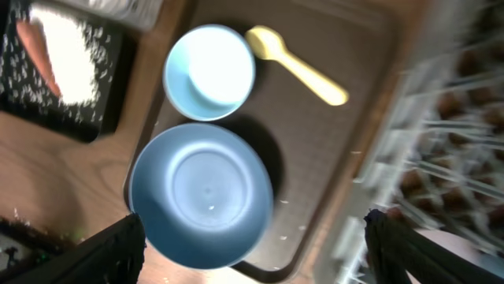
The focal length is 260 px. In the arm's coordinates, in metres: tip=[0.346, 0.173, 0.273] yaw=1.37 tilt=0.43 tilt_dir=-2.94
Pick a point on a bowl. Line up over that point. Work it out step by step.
Bowl: at (200, 192)
Going straight down, the gripper lands at: (285, 159)
Error right in the image ≈ -0.129 m
Error up in the image ≈ -0.055 m
Image right, in the arm's axes = (cos(yaw), sin(yaw)) = (cos(1.37), sin(1.37)) = (0.199, 0.980)
Image up, in the arm's axes = (-sin(yaw), cos(yaw)) = (-0.980, 0.199)
Move = error right * image right + error up * image up = -0.129 * (0.199, 0.980) + (-0.055) * (-0.980, 0.199) = (0.028, -0.137) m
New position = tip + move = (0.346, 0.173) + (0.028, -0.137) = (0.374, 0.036) m
Distance to move = sqrt(0.028^2 + (-0.137)^2) = 0.140 m
Lined up before the move (within 0.02 m)? 0.140 >= 0.02, so no
